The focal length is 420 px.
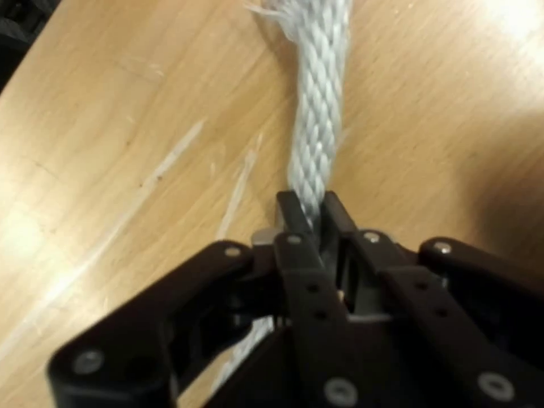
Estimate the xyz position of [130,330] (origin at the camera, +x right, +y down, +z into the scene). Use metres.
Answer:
(-0.030, 0.027, 0.087)

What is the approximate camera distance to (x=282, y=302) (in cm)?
9.8

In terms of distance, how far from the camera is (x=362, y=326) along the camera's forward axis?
0.09 meters

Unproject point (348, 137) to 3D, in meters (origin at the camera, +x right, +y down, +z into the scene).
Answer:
(0.030, -0.026, 0.167)

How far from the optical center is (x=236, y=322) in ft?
0.40

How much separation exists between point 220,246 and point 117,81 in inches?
3.58

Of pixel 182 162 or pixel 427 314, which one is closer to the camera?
pixel 427 314

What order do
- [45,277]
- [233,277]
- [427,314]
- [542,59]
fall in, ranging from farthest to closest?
[45,277] → [542,59] → [233,277] → [427,314]

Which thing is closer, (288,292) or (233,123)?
(288,292)

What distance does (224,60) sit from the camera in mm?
163

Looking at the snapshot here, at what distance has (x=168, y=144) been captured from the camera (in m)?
0.17

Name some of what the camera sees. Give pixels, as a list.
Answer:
- rope [319,114]

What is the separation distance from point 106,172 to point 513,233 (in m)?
0.17

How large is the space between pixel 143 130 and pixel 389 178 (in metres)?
0.10

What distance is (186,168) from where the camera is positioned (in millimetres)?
170

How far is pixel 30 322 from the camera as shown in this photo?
0.18 metres

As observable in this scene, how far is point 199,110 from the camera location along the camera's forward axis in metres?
0.17

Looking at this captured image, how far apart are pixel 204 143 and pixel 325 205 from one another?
55mm
